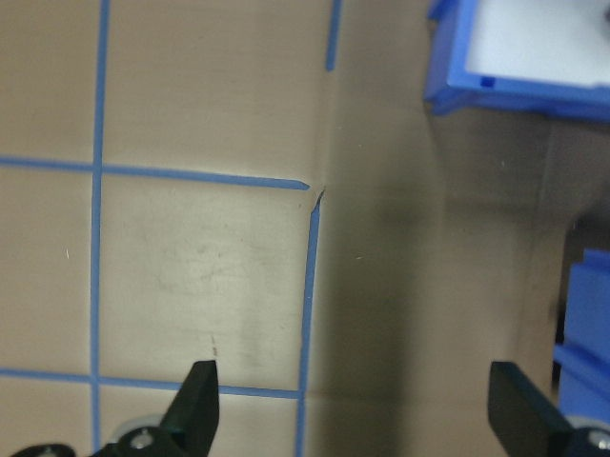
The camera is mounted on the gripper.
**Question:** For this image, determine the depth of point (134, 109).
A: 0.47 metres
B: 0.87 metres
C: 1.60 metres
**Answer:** A

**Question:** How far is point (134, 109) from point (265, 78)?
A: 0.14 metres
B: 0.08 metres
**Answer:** A

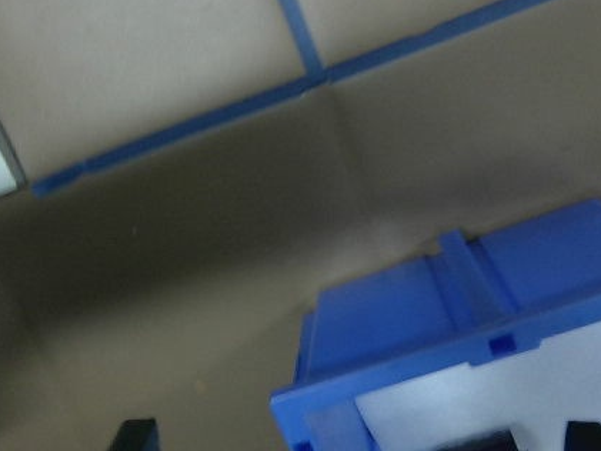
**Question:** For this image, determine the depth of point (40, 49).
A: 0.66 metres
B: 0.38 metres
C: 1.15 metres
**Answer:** B

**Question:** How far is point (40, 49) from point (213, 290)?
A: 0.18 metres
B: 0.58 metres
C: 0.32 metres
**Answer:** A

